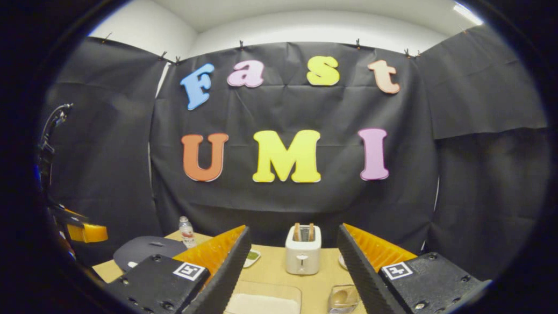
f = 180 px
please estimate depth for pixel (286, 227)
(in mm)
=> Roughly 863 millimetres.
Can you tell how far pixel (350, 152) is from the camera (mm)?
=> Close to 880 millimetres.
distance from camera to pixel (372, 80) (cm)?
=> Somewhere near 93.2 centimetres.
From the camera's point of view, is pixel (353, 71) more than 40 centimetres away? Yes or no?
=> Yes.
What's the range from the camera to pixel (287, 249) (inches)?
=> Pixel (287, 249) sits about 20.1 inches away.
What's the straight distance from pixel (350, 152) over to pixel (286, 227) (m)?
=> Best guess: 0.572 metres.
